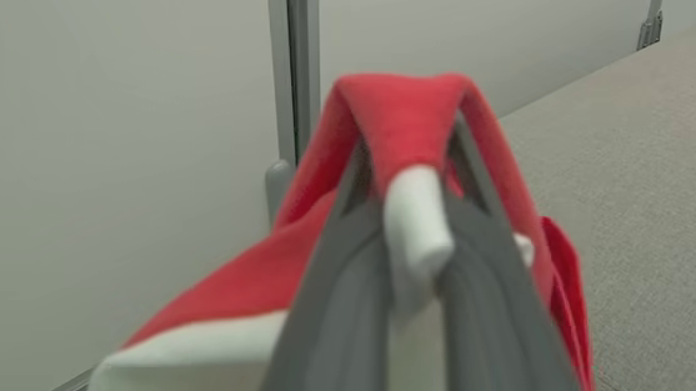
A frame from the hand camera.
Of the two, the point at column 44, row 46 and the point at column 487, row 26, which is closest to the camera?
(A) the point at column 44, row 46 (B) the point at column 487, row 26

A

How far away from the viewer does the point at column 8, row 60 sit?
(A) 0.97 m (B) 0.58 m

B

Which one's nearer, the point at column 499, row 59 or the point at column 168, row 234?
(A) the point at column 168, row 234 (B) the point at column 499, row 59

A

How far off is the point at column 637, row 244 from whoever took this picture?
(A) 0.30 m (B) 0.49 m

B

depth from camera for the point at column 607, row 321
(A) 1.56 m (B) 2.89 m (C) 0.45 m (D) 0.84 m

C

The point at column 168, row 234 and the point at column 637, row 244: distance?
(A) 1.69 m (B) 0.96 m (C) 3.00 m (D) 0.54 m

D

